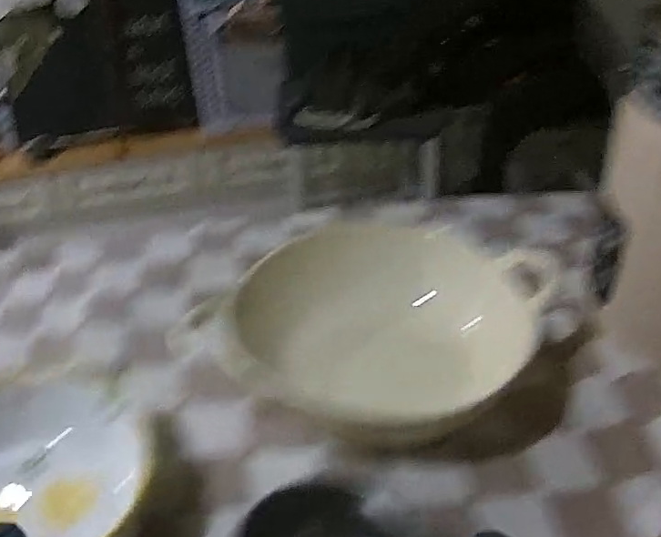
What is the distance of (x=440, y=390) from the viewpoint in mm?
399

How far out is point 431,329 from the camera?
44.6 cm

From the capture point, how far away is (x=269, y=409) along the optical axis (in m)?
0.390

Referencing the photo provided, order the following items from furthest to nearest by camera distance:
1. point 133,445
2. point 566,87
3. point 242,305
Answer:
point 566,87, point 242,305, point 133,445

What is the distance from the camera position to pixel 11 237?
2.097 m

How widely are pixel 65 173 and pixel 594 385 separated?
1948 mm

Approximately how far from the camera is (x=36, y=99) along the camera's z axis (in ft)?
6.448

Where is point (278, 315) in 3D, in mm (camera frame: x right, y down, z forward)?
(-33, 30, 434)

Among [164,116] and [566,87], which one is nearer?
[566,87]

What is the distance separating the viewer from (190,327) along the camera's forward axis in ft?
1.495

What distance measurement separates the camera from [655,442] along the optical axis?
0.354 m

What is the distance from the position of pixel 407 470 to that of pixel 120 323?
0.232 m

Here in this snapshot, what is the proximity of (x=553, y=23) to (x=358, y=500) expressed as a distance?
1983 millimetres

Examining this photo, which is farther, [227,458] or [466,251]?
[466,251]

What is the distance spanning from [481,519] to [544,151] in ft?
6.032

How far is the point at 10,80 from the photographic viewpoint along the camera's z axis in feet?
6.329

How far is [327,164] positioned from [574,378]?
1.805 meters

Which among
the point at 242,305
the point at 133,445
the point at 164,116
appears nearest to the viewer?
the point at 133,445

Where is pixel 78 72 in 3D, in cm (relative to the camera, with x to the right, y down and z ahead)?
(-74.3, -62.5, 194.1)

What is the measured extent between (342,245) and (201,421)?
0.157 metres

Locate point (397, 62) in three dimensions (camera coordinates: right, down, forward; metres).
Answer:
(0.187, -0.560, 1.790)

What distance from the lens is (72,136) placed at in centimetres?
204.0

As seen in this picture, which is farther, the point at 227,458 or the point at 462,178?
the point at 462,178
